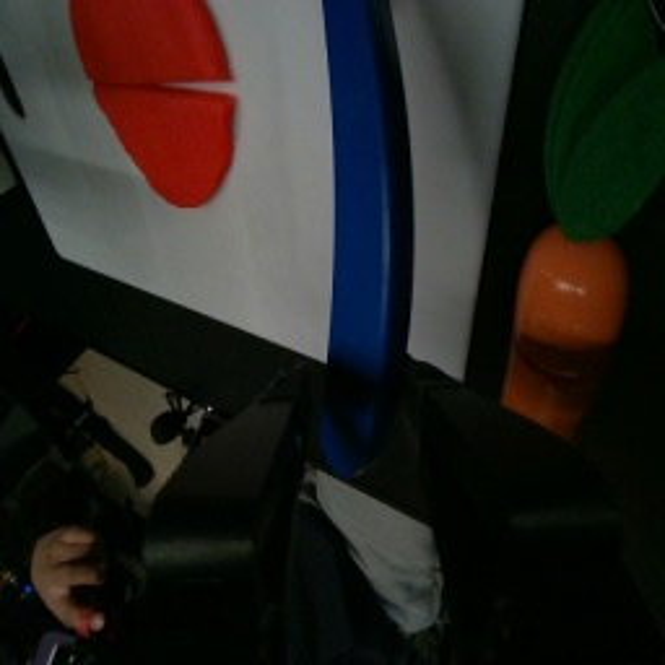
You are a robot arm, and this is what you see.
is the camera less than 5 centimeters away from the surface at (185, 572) no
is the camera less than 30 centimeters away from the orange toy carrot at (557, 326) yes
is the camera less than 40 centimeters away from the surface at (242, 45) yes
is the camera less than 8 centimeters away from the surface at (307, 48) no
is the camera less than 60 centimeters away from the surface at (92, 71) yes
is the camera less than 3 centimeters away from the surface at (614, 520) no
